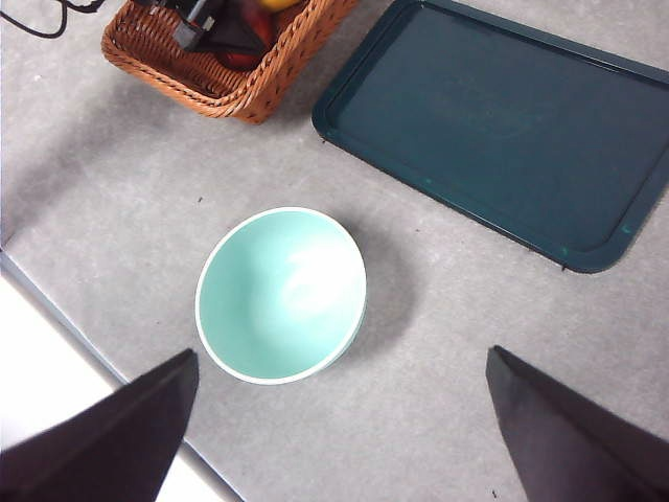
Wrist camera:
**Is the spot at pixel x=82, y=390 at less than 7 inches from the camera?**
no

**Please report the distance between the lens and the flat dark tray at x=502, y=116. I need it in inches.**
14.5 inches

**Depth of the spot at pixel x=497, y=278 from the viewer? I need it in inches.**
13.0 inches

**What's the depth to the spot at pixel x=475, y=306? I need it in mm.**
328 millimeters

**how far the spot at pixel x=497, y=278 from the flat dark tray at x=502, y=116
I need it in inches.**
5.1 inches

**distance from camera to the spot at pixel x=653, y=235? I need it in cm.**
31.2 centimeters

